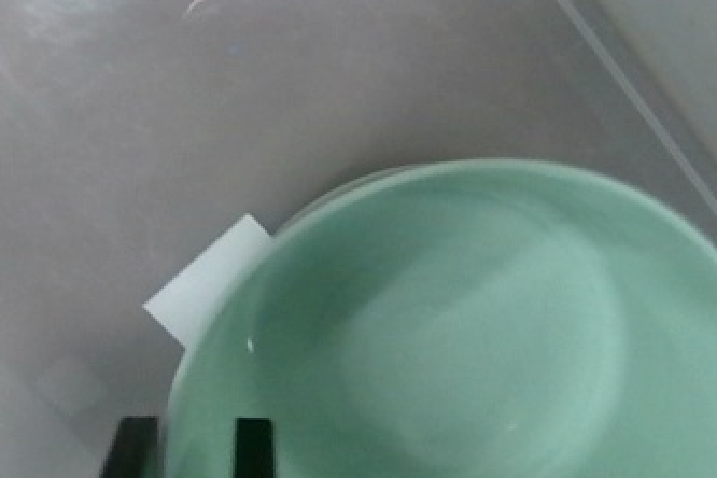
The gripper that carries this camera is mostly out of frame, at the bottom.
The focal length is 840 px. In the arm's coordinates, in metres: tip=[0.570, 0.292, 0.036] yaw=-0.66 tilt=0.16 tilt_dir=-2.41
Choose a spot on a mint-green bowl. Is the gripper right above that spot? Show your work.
Mint-green bowl: at (496, 356)
Spot straight below the gripper: (196, 460)
Error right in the image ≈ 0.070 m
Error up in the image ≈ 0.001 m
Image right, in the arm's axes = (cos(yaw), sin(yaw)) = (cos(-0.66), sin(-0.66)) = (0.790, -0.613)
Image up, in the arm's axes = (-sin(yaw), cos(yaw)) = (0.613, 0.790)
Move = error right × image right + error up × image up = 0.070 × (0.790, -0.613) + 0.001 × (0.613, 0.790) = (0.056, -0.042) m
New position = tip + move = (0.570, 0.292) + (0.056, -0.042) = (0.626, 0.250) m
Length of the move = √(0.056² + (-0.042)²) = 0.070 m
Lined up (within 0.02 m)? 0.070 ≥ 0.02, so no
